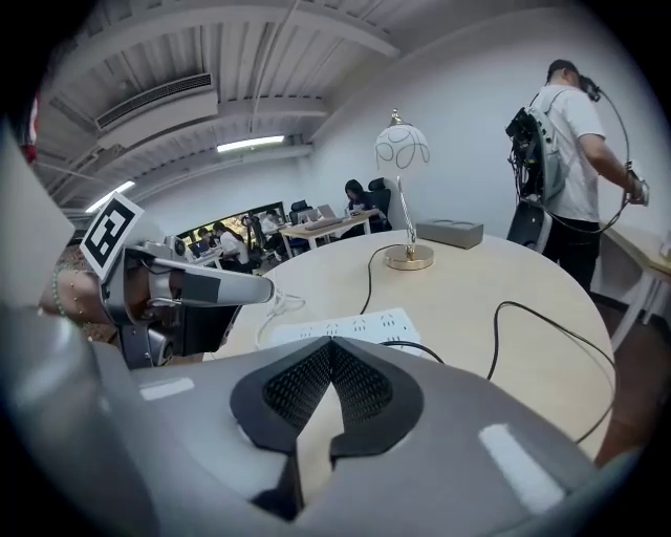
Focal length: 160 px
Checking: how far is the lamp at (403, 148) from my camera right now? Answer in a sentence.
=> Relative to the camera, the lamp at (403, 148) sits at a depth of 0.25 metres.
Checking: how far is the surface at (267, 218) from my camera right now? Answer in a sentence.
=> Relative to the camera, the surface at (267, 218) sits at a depth of 3.15 metres.
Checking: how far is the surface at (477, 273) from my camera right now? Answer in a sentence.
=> Relative to the camera, the surface at (477, 273) sits at a depth of 0.31 metres.
